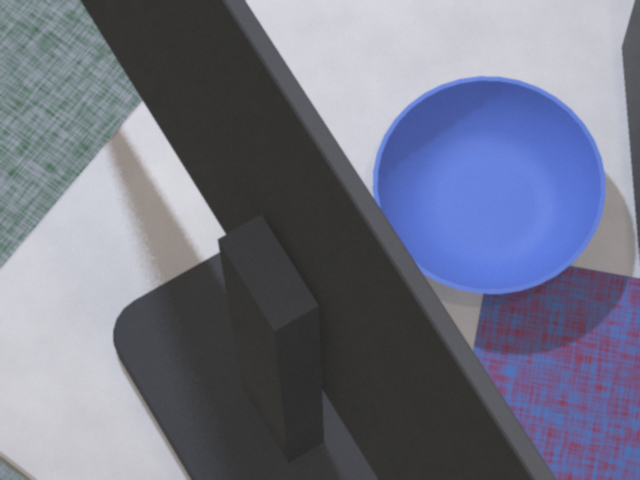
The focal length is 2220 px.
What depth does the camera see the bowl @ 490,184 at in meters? 1.39 m
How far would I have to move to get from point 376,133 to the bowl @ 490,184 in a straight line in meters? 0.08 m
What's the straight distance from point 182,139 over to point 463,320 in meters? 0.24 m
